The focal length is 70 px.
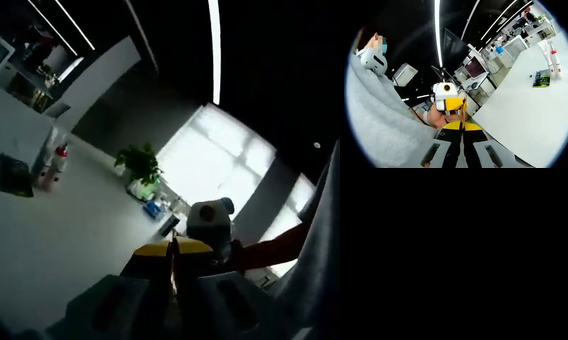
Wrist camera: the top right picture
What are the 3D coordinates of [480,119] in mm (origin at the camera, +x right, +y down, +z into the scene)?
(134, 208, 443)

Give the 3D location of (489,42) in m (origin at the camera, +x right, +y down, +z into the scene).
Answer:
(2.152, -3.456, 4.543)

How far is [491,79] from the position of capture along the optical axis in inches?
128.21

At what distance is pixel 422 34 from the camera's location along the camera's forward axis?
1.63m

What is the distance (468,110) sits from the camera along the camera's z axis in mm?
1928

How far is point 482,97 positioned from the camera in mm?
2320

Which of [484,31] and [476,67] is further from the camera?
[484,31]

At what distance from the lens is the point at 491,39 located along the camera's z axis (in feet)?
14.49

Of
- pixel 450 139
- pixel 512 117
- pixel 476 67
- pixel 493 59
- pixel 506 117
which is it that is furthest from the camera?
pixel 493 59

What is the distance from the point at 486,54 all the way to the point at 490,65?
6.995 feet

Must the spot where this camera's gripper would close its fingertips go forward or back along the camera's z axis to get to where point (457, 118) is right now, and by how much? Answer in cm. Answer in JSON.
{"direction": "forward", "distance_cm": 10.2}

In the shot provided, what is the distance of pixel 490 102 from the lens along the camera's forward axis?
1.735ft

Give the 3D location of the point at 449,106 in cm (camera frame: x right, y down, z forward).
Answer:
(-2.3, 3.7, 14.4)

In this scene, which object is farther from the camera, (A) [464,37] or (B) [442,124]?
(A) [464,37]

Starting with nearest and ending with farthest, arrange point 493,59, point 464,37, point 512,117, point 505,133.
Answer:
1. point 505,133
2. point 512,117
3. point 493,59
4. point 464,37

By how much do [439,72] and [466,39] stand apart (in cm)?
360.1

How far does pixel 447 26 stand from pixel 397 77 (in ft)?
8.58

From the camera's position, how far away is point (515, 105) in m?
0.29

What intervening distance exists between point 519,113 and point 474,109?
1.76 m

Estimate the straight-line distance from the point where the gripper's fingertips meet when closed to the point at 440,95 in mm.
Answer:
132

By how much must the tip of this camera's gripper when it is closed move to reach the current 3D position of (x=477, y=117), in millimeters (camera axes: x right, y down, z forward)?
(111, 158, 361)

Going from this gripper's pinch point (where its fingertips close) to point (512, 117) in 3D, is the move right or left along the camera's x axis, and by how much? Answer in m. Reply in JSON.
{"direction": "right", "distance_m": 0.225}

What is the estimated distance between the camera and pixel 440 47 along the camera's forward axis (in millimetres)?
2841

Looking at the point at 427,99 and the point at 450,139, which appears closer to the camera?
the point at 450,139

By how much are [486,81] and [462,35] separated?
2.92m

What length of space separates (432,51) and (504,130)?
338.1cm

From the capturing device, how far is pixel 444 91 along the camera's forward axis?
0.788ft
